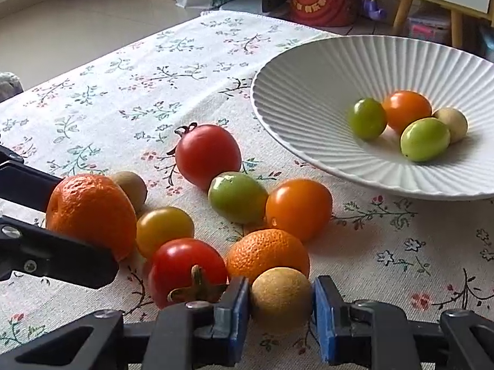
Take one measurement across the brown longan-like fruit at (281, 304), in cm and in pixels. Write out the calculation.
Physical span ≈ 2.2 cm
Edges: (281, 267), (281, 333)
Apparent span = 333 - 267 = 66 px
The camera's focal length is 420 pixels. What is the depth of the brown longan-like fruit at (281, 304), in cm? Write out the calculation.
Distance = focal length * physical span / apparent span = 420 * 2.2 / 66 = 14.0 cm
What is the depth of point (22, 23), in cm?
165.2
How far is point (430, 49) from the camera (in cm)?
33.1
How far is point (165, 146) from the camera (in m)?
0.29
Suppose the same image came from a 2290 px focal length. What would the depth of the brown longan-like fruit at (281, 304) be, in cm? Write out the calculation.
Distance = focal length * physical span / apparent span = 2290 * 2.2 / 66 = 76.3 cm
